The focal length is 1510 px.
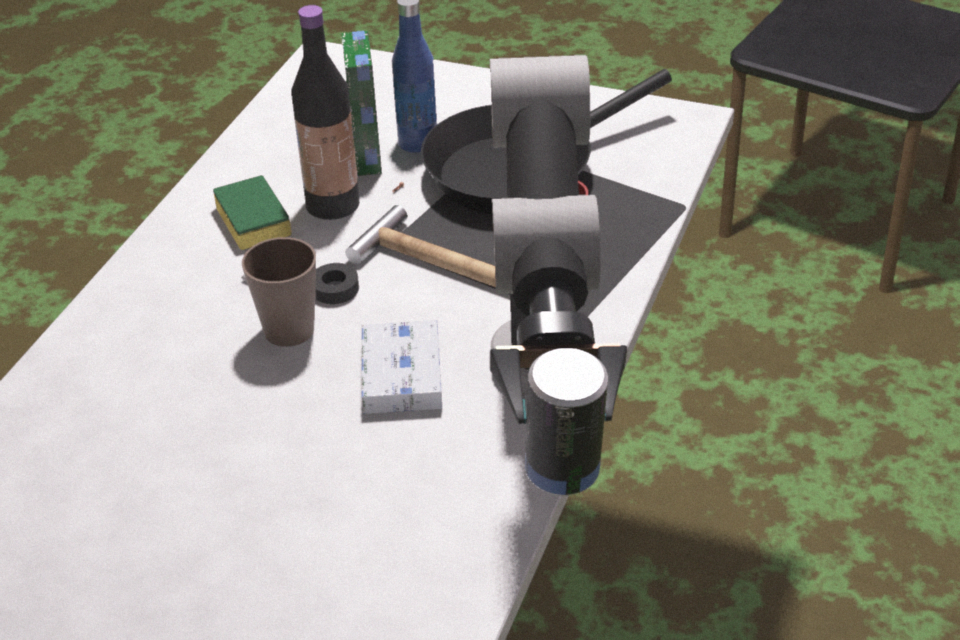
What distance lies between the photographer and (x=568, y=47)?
4.066 meters

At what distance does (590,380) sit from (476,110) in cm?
103.6

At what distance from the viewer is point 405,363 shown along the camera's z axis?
1809mm

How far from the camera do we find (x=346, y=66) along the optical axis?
6.726 ft

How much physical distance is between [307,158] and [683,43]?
7.356ft

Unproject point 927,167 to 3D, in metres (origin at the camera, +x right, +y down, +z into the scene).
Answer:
(1.063, -0.362, 3.582)

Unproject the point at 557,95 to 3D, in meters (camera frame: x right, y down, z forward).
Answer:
(0.078, -0.225, 1.510)

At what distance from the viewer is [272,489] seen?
169.5 centimetres

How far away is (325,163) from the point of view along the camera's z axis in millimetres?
2025

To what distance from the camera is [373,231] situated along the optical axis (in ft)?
6.616

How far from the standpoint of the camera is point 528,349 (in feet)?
4.383

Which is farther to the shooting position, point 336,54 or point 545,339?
point 336,54

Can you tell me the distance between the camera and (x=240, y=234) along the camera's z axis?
6.631 feet

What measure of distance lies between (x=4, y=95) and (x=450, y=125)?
2.171m

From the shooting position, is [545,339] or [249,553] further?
[249,553]

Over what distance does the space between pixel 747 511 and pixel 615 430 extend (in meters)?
0.315

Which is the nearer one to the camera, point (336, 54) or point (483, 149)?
point (483, 149)

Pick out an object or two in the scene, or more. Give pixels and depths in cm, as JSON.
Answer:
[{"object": "can", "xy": [565, 421], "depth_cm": 123.9}, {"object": "hammer", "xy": [415, 248], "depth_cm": 199.3}]
